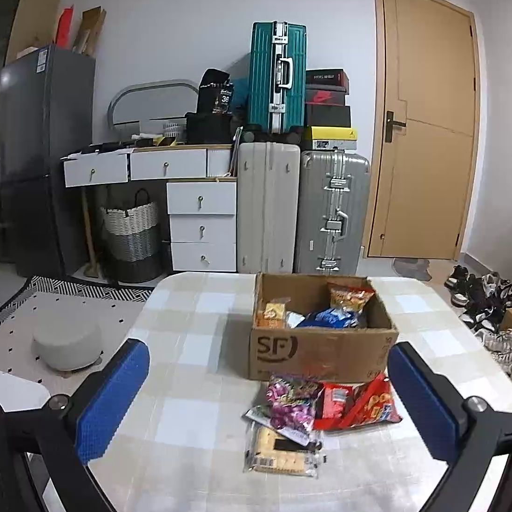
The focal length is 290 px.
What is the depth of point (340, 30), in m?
1.536
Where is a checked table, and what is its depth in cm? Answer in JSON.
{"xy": [192, 386], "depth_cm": 40.1}
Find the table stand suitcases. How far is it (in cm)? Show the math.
Location: (304, 209)
Edges: (298, 210), (366, 214)
Apparent size = √((366 - 298)² + (214 - 210)²) = 68 px
Real size ≈ 36.8 cm
Distance from the camera = focal length × real size / apparent size = 290 × 36.8 / 68 = 156.9 cm
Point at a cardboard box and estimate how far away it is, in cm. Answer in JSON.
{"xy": [323, 353], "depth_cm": 38.0}
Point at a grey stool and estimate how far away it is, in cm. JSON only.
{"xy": [67, 340], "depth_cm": 84.4}
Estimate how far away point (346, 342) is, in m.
0.370
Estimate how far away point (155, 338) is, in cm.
49.9
